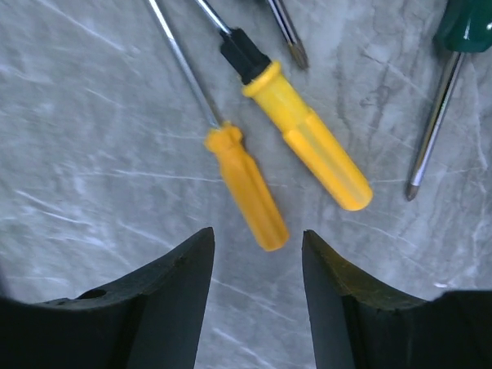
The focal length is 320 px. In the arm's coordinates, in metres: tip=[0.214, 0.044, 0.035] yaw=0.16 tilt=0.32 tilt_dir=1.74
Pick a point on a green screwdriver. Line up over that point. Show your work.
Green screwdriver: pixel (470, 24)
Spot straight below the gripper: (257, 219)
Error right in the picture ~ 0.077 m
Error up in the picture ~ 0.086 m
Picture right, in the arm's axes = (cos(yaw), sin(yaw)) = (cos(0.16), sin(0.16)) = (0.987, 0.159)
Picture up, in the arm's axes = (-sin(yaw), cos(yaw)) = (-0.159, 0.987)
Move = error right * picture right + error up * picture up = 0.077 * (0.987, 0.159) + 0.086 * (-0.159, 0.987) = (0.062, 0.097) m
Target = tip + move = (0.214, 0.044) + (0.062, 0.097) = (0.276, 0.141) m
Length of the move = sqrt(0.062**2 + 0.097**2) = 0.115 m
Lined up before the move (within 0.02 m)? 0.115 >= 0.02, so no
